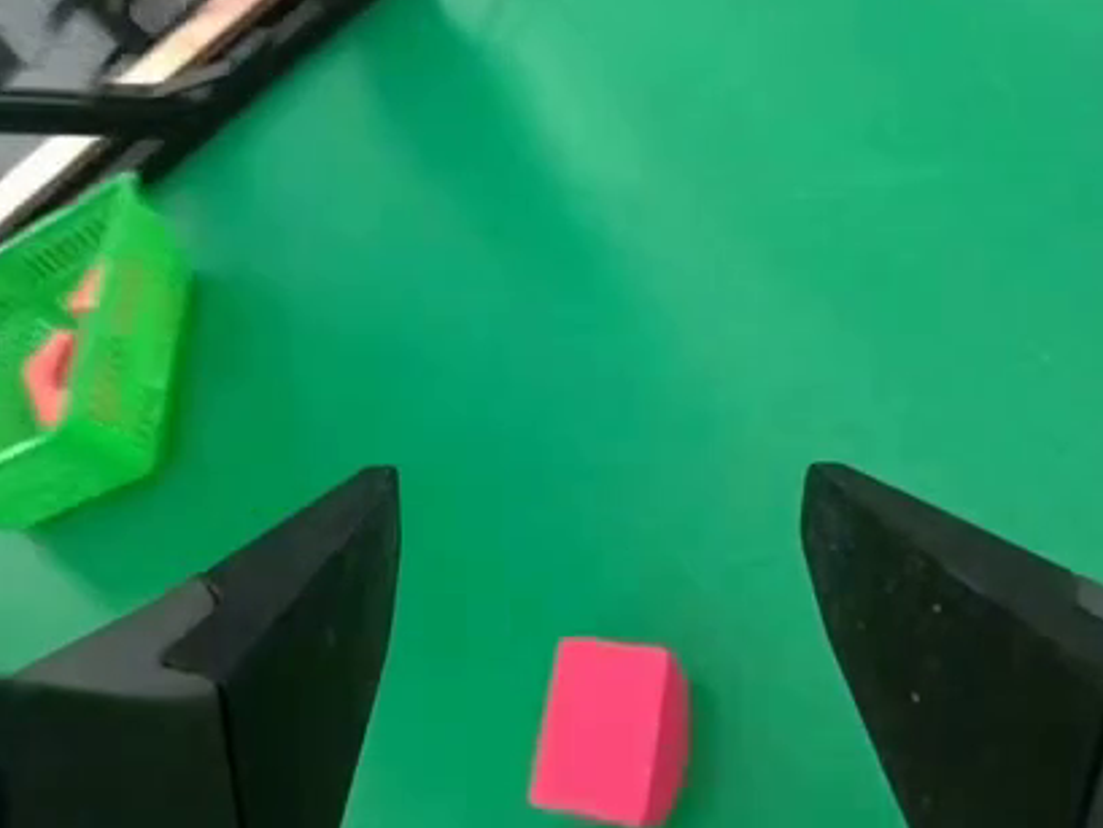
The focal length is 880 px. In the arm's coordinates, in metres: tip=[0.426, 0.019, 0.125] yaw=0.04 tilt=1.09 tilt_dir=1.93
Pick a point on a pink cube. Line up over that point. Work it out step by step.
Pink cube: at (610, 729)
Where the gripper would land: (853, 718)
Gap right in the picture ≈ -0.049 m
Gap up in the picture ≈ -0.001 m
Picture right, in the arm's axes = (cos(yaw), sin(yaw)) = (cos(0.04), sin(0.04)) = (0.999, 0.040)
Picture up, in the arm's axes = (-sin(yaw), cos(yaw)) = (-0.040, 0.999)
Move = gap right × picture right + gap up × picture up = -0.049 × (0.999, 0.040) + (-0.001) × (-0.040, 0.999) = (-0.049, -0.003) m
New position = tip + move = (0.426, 0.019) + (-0.049, -0.003) = (0.377, 0.016) m
Distance to move = √((-0.049)² + (-0.003)²) = 0.049 m
Lined up before the move (within 0.02 m)? 0.049 ≥ 0.02, so no
